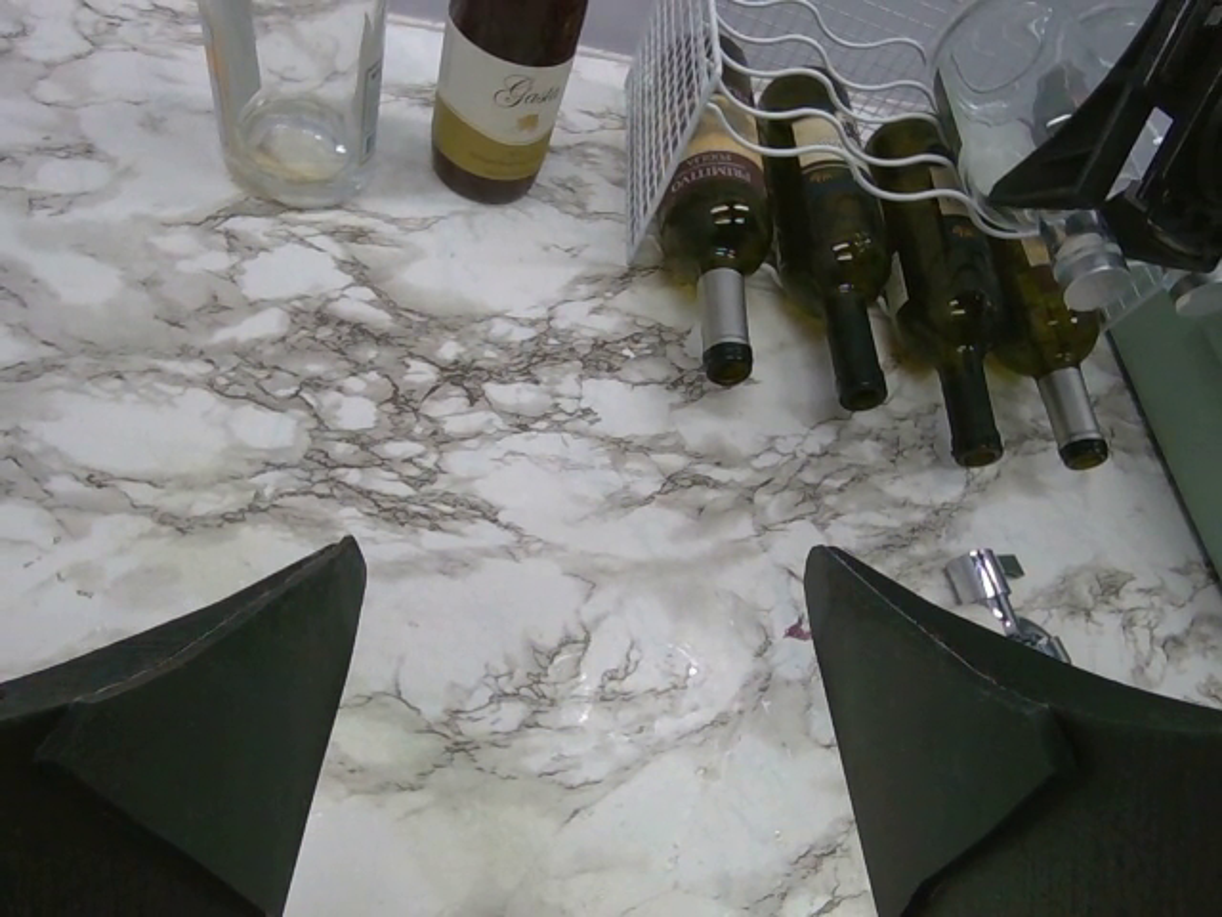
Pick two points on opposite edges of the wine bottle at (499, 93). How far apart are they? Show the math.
Actual size ≈ 7.3 cm
Edges: (437, 81), (559, 106)
Size in the image = sqrt((559 - 437)^2 + (106 - 81)^2) = 125 px
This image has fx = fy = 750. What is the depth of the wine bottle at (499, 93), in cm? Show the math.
Depth = focal length * actual size / size in the image = 750 * 7.3 / 125 = 43.8 cm
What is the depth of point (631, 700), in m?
0.37
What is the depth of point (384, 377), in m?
0.41
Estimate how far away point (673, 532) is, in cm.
42.3
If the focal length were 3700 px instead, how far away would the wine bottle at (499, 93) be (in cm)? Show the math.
Depth = focal length * actual size / size in the image = 3700 * 7.3 / 125 = 216.1 cm
